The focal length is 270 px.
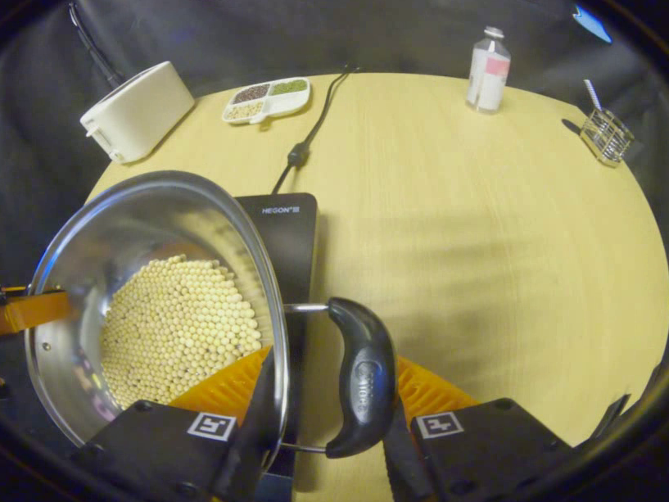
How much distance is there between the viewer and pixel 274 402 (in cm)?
9.1

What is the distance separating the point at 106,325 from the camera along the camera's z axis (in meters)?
0.17

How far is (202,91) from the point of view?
489mm

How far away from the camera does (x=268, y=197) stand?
0.744 feet

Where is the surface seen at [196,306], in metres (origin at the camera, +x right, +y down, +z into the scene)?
(-0.104, 0.049, 0.178)

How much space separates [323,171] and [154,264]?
0.22 metres

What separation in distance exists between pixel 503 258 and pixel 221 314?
0.862 ft

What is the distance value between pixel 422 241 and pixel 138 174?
47.7 cm

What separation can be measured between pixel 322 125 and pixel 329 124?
12mm

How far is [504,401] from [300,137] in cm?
38.7

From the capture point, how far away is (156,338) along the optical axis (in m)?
0.16

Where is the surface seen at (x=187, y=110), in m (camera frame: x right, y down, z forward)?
(-0.312, -0.342, 0.429)

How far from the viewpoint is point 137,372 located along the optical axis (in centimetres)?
14.7

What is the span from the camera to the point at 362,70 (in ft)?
1.46

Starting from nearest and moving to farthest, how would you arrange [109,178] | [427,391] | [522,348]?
[427,391] → [522,348] → [109,178]

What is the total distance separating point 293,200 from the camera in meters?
0.22

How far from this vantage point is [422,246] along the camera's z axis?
0.815ft

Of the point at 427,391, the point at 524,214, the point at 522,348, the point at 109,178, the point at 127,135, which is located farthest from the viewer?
the point at 109,178

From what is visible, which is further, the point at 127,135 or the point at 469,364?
the point at 127,135

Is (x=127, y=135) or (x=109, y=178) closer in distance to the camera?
(x=127, y=135)

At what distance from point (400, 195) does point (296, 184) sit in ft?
0.40

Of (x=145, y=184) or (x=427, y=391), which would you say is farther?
(x=145, y=184)

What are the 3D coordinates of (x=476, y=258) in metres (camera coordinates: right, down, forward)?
(0.140, 0.009, 0.235)
